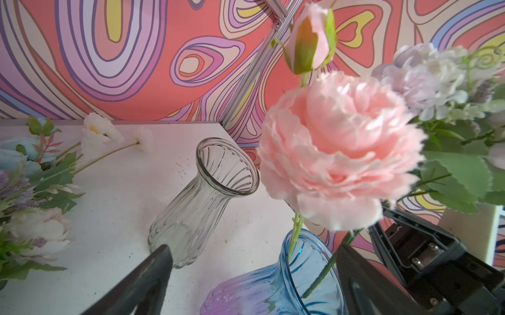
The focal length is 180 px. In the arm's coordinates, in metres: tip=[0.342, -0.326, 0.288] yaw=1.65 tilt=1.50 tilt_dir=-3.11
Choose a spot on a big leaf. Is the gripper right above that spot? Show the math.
Big leaf: pixel (442, 198)
Where the gripper would land: below the picture
Error right in the picture ≈ 0.127 m
Error up in the picture ≈ 0.047 m
Picture right, in the arm's axes = (cos(yaw), sin(yaw)) = (cos(1.65), sin(1.65)) = (-0.079, 0.997)
Picture up, in the arm's axes = (-sin(yaw), cos(yaw)) = (-0.997, -0.079)
Move = error right × picture right + error up × picture up = 0.127 × (-0.079, 0.997) + 0.047 × (-0.997, -0.079) = (-0.057, 0.123) m
Goal = tip + move = (0.342, -0.326) + (-0.057, 0.123) = (0.285, -0.203) m
Length of the move = √((-0.057)² + 0.123²) = 0.136 m
Lined up (within 0.02 m)? 0.136 ≥ 0.02, so no
